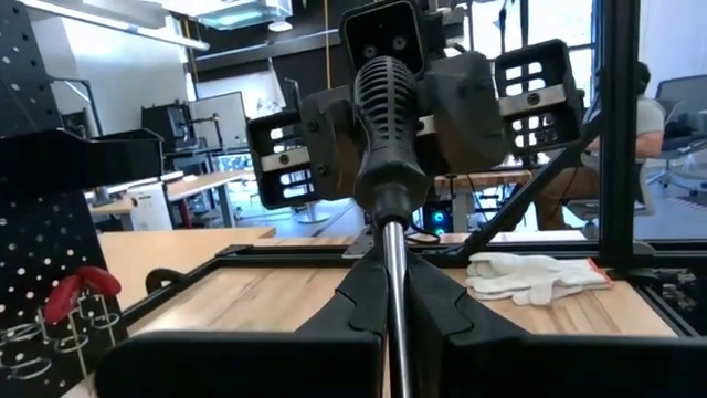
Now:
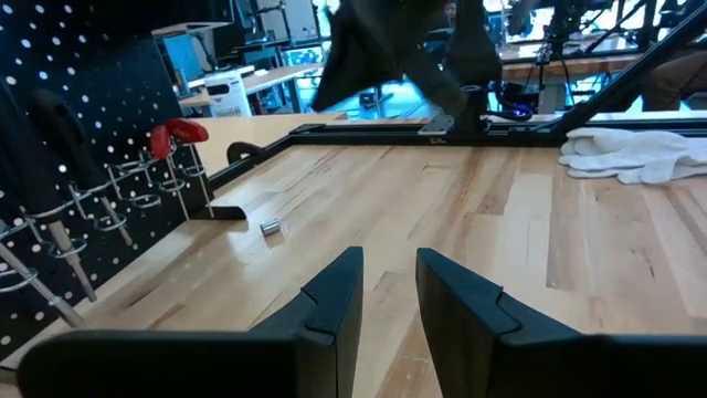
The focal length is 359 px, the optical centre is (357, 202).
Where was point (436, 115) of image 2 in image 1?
[359, 234]
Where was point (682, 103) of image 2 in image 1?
[564, 208]
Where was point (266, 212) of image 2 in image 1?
hidden
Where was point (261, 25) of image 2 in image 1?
[193, 134]
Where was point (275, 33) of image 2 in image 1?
[207, 140]
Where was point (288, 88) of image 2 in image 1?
[218, 192]
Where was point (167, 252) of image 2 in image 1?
out of view
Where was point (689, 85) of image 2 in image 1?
[566, 195]
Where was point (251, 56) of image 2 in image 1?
[180, 162]
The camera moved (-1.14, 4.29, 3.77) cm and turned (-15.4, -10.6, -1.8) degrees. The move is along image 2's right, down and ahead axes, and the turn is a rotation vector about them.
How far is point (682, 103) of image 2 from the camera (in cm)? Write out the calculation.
Match in image 1: (564, 208)
Lens distortion: small
Without the rotation = (564, 208) rotated by (15.4, 10.6, 1.8) degrees = (675, 112)
Parallax in y = 112 - 103 = 9 px, too small to triangulate
Estimated depth ≈ 182.1 cm
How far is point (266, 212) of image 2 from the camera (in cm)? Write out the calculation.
Match in image 1: hidden, so can't triangulate
Estimated depth ≈ 49.7 cm
